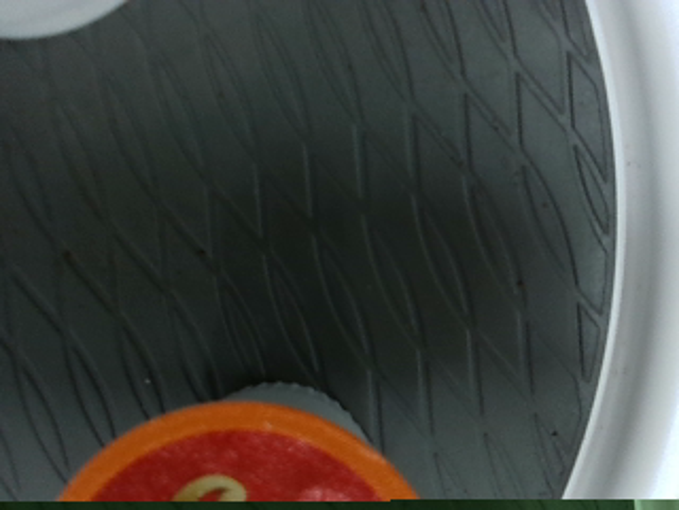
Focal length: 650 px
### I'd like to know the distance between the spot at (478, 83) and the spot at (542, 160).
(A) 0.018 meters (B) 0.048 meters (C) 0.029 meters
(A) 0.018 meters

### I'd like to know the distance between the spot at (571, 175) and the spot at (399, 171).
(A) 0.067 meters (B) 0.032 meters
(B) 0.032 meters

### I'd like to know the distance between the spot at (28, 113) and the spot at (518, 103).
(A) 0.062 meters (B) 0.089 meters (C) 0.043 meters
(B) 0.089 meters

